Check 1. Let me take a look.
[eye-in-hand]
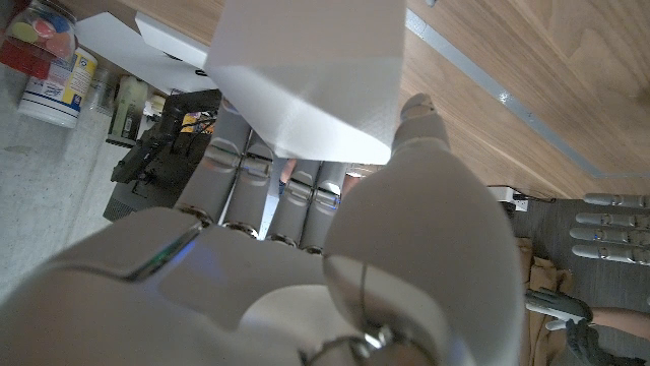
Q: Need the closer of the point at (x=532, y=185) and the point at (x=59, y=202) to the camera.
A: the point at (x=532, y=185)
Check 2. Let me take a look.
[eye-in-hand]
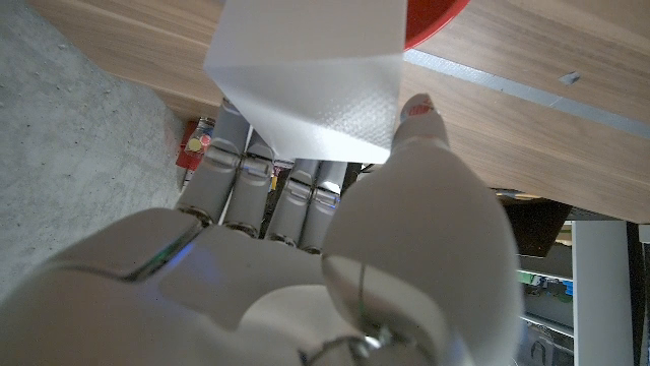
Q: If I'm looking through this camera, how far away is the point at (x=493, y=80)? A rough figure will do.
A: 259 millimetres
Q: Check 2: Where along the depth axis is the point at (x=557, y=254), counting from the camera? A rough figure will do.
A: 1580 millimetres
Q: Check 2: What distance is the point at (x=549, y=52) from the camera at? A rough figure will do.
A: 214 millimetres
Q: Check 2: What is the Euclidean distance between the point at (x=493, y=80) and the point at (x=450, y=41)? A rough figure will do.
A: 81 millimetres
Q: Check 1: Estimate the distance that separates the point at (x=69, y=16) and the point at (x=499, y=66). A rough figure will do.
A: 846 millimetres
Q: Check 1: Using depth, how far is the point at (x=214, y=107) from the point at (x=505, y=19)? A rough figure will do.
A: 530 millimetres
